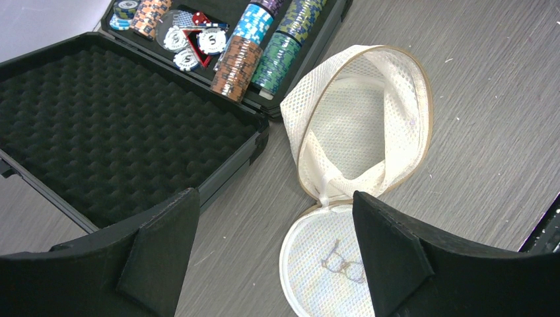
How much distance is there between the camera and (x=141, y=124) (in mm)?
347

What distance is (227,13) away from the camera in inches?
14.99

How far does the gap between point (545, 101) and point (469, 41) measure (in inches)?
4.32

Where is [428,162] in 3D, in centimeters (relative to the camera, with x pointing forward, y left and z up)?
(34.6, -18.1, -0.3)

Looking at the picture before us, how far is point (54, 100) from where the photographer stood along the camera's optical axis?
356 millimetres

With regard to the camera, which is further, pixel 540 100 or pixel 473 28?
pixel 473 28

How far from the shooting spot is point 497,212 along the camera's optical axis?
32.1 centimetres

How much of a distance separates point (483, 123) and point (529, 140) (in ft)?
0.163

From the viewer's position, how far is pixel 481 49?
0.350 meters

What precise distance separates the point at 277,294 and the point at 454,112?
31.8 centimetres

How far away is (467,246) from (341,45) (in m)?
0.368

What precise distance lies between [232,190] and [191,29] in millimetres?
227

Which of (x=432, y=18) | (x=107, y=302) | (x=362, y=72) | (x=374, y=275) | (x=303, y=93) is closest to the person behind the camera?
(x=107, y=302)

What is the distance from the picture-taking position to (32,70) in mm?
381

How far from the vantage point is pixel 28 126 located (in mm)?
321

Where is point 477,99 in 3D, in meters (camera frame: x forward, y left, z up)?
(0.343, -0.240, 0.074)

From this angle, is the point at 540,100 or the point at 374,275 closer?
the point at 374,275

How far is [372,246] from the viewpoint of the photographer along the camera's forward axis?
116 mm

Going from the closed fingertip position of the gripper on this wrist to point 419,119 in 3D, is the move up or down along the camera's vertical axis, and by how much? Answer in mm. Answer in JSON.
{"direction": "up", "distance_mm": 58}

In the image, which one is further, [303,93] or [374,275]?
[303,93]

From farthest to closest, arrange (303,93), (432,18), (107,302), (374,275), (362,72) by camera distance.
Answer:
(432,18) → (362,72) → (303,93) → (374,275) → (107,302)

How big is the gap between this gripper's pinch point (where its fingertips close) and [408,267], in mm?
78

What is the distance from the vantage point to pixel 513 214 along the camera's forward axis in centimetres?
31.7

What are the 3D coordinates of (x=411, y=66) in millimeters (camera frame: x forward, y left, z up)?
(272, -126, 90)

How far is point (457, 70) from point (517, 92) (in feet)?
0.229

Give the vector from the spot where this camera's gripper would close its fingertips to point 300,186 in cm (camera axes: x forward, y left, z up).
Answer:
(23.0, -3.0, -1.7)

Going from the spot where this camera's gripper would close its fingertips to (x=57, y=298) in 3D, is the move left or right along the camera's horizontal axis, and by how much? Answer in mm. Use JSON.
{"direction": "left", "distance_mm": 42}
